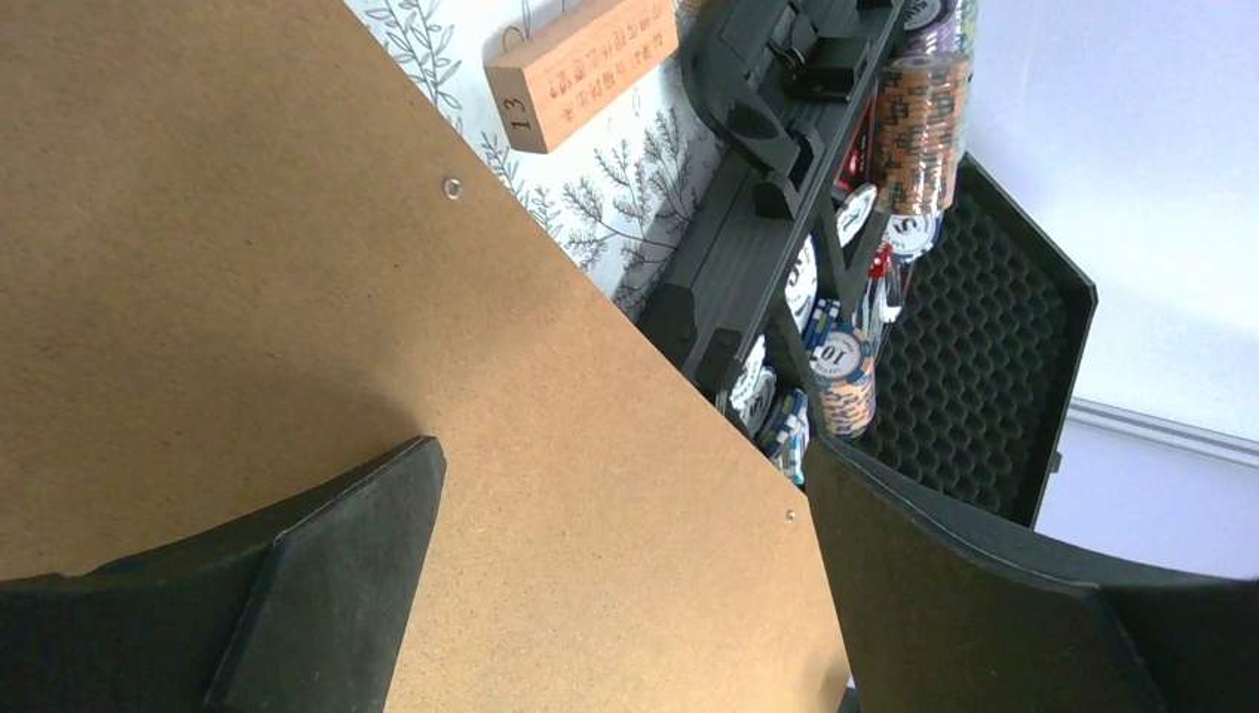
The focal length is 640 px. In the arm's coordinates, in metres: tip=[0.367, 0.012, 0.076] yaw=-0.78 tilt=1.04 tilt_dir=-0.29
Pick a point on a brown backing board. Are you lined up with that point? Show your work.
Brown backing board: pixel (273, 312)
Going straight down, the gripper lands at: (525, 407)
Offset right in the picture ~ -0.050 m
Offset up in the picture ~ 0.039 m
Picture right, in the arm's axes = (cos(yaw), sin(yaw)) = (cos(-0.78), sin(-0.78)) = (0.711, -0.703)
Picture up, in the arm's axes = (-sin(yaw), cos(yaw)) = (0.703, 0.711)
Move = offset right * picture right + offset up * picture up = -0.050 * (0.711, -0.703) + 0.039 * (0.703, 0.711) = (-0.008, 0.063) m
Target = tip + move = (0.367, 0.012) + (-0.008, 0.063) = (0.359, 0.075) m
Distance to move = sqrt((-0.008)**2 + 0.063**2) = 0.064 m
Lined up (within 0.02 m)? 0.064 >= 0.02, so no
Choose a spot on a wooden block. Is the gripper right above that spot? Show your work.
Wooden block: pixel (561, 75)
Going straight down, the gripper lands at: (525, 407)
Offset right in the picture ~ 0.045 m
Offset up in the picture ~ 0.077 m
Picture right, in the arm's axes = (cos(yaw), sin(yaw)) = (cos(-0.78), sin(-0.78)) = (0.711, -0.703)
Picture up, in the arm's axes = (-sin(yaw), cos(yaw)) = (0.703, 0.711)
Move = offset right * picture right + offset up * picture up = 0.045 * (0.711, -0.703) + 0.077 * (0.703, 0.711) = (0.086, 0.023) m
Target = tip + move = (0.367, 0.012) + (0.086, 0.023) = (0.453, 0.035) m
Distance to move = sqrt(0.086**2 + 0.023**2) = 0.089 m
Lined up (within 0.02 m)? 0.089 >= 0.02, so no
